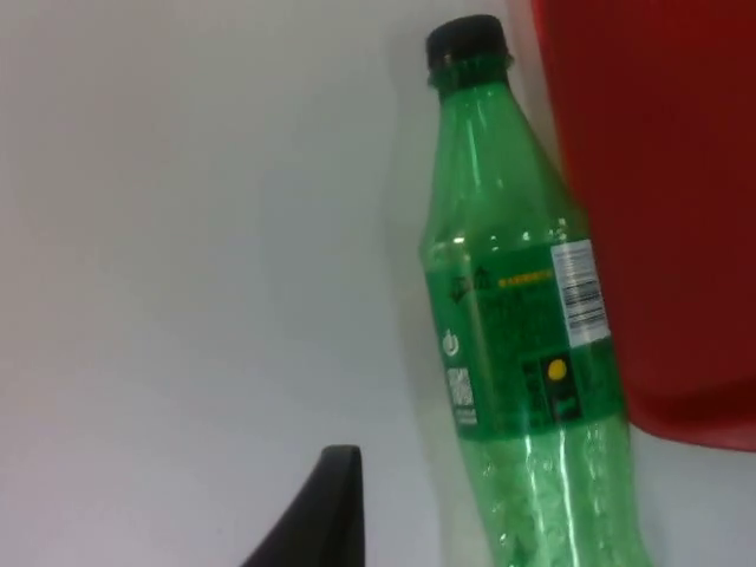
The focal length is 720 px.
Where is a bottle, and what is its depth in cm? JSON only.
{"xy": [504, 248], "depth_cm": 24.3}
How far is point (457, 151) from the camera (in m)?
0.264
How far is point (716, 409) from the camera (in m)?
0.294
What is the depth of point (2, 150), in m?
0.278
